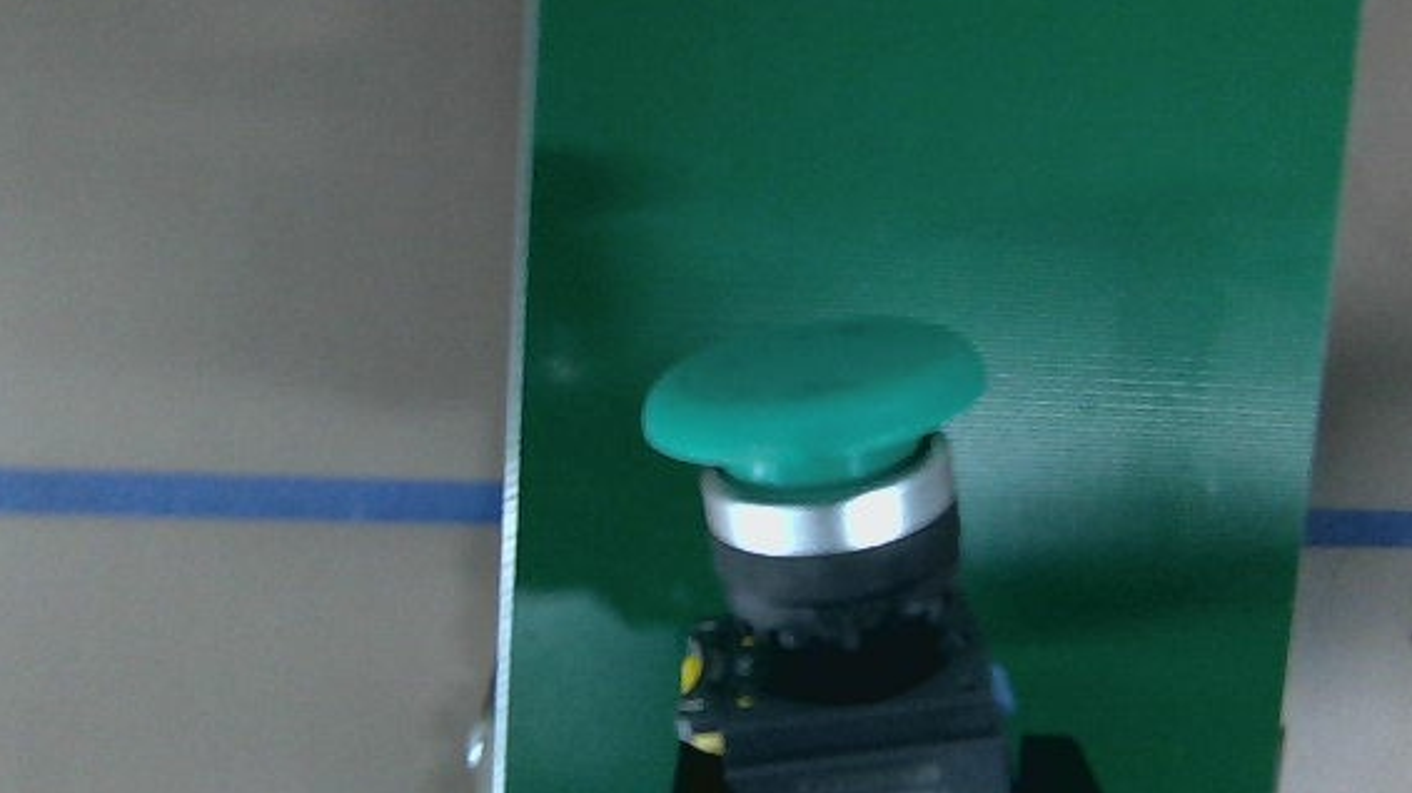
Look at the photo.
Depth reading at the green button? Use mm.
142 millimeters from the camera.
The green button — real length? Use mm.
I'd guess 46 millimeters.
